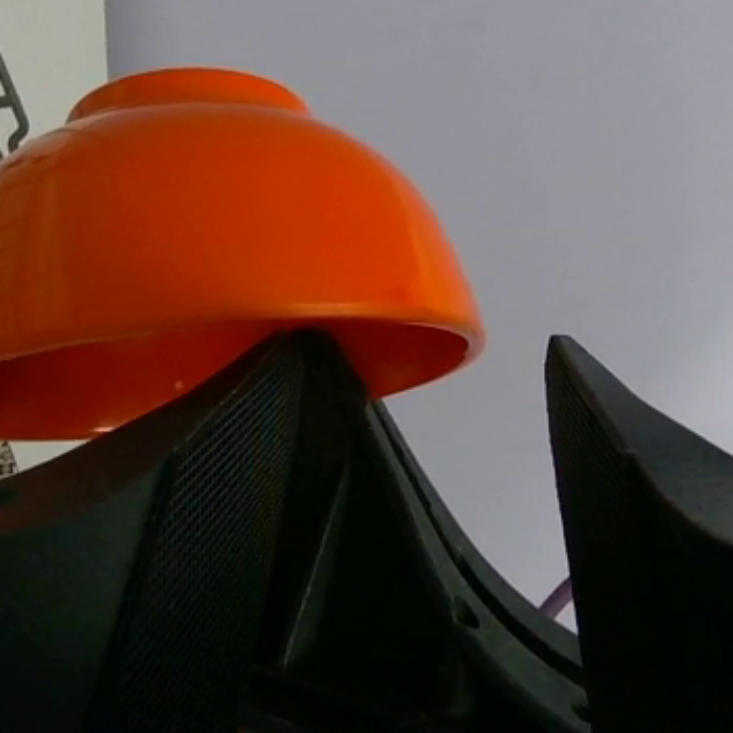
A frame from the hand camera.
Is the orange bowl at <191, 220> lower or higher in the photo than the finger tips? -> In the photo, the orange bowl at <191, 220> appears higher than the finger tips.
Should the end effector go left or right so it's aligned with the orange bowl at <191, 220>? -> Left for the orange bowl at <191, 220>.
